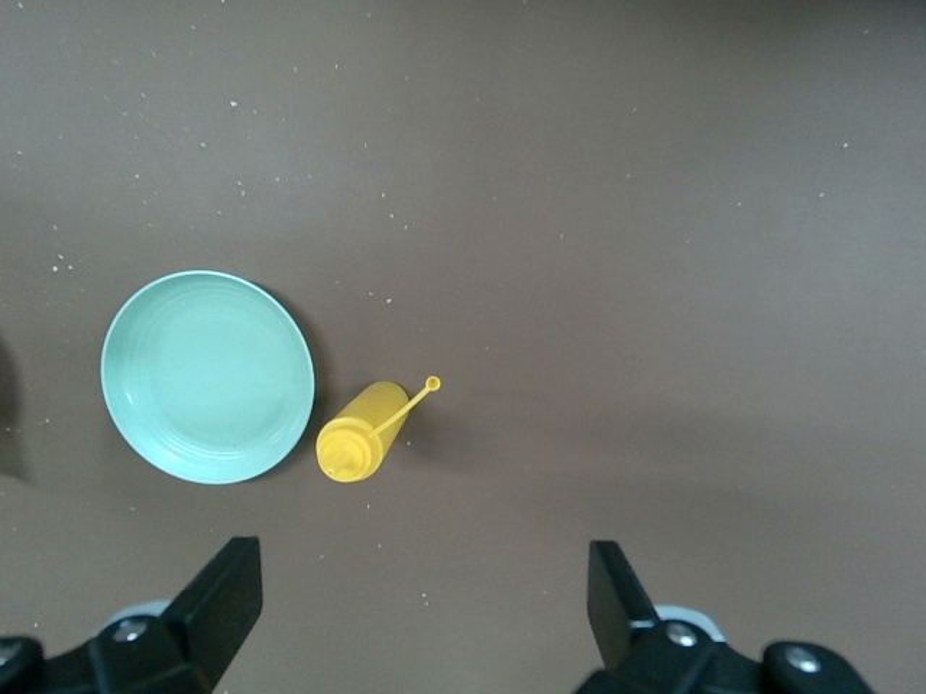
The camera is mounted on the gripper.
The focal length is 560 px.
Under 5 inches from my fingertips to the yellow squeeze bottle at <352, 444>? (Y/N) N
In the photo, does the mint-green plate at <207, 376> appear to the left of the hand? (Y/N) Y
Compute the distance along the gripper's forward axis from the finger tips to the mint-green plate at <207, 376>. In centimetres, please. The mint-green plate at <207, 376>: 37.0 centimetres.
